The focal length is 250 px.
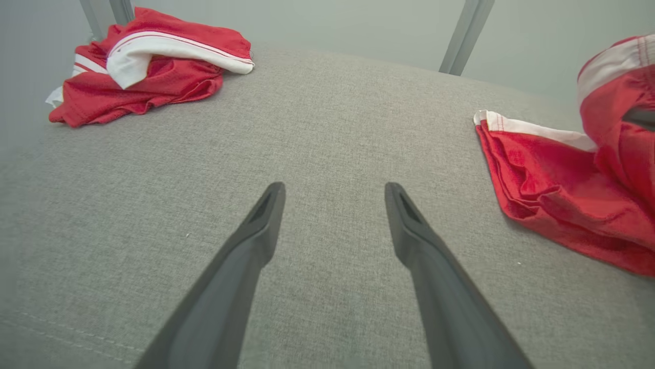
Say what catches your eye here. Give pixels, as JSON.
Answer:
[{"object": "shorts", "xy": [563, 185]}]

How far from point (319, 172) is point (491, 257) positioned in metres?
0.14

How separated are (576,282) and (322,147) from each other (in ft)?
0.71

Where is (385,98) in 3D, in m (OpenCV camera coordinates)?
(0.072, -0.096, 0.306)

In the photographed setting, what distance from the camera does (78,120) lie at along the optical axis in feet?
0.72

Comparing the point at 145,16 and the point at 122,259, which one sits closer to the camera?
the point at 122,259

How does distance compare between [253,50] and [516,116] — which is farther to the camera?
[253,50]

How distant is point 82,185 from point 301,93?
219mm

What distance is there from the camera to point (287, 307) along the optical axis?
147 mm

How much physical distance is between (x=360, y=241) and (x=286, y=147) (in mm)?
107

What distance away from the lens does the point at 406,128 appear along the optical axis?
26.3 centimetres

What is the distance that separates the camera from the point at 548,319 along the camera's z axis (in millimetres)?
152

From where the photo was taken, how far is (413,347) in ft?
0.46

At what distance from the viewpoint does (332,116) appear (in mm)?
265

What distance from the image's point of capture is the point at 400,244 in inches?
3.31

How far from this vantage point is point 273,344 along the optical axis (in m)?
0.14

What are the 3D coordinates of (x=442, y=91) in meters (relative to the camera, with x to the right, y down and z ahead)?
(0.162, -0.118, 0.344)

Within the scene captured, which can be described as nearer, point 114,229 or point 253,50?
point 114,229
